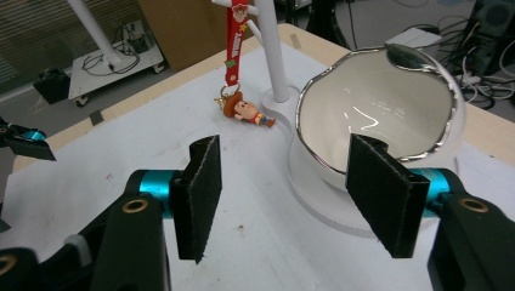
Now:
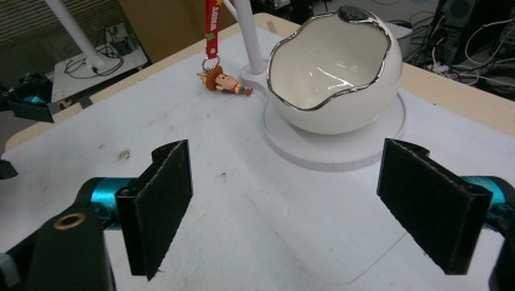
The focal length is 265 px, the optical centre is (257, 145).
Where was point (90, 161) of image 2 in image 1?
[96, 194]
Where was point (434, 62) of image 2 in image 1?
[464, 72]
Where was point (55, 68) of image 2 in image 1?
[73, 64]
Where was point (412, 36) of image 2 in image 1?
[441, 43]
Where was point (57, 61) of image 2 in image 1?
[76, 56]
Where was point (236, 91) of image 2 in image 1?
[256, 121]
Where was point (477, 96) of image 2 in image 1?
out of view
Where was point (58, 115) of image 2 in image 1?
[68, 132]
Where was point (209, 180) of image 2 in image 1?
[224, 232]
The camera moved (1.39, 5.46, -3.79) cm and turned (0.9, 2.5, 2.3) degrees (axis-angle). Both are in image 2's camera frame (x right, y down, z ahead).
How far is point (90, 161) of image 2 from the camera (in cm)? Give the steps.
Match in image 1: (96, 194)
Lens distortion: small
Corrected for the turn = (96, 194) rotated by (-0.9, -2.5, -2.3) degrees = (81, 207)
Shift in y = 207 − 161 = 46 px
Pixels from centre = 207 − 145 = 62 px
Depth = (focal length × move down − pixels from centre × move ahead) ÷ shift = (265 × 5.46 − 62 × (-3.79)) ÷ 46 = (1446.9 − (-234.98)) ÷ 46 = 1681.88 ÷ 46 = 36.6 cm
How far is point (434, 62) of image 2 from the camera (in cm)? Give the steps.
Match in image 1: (464, 72)
Lens distortion: small
Corrected for the turn = (464, 72) rotated by (-0.9, -2.5, -2.3) degrees = (442, 71)
Shift in y = 71 − 62 = 9 px, too small to triangulate
Estimated depth ≈ 128.4 cm
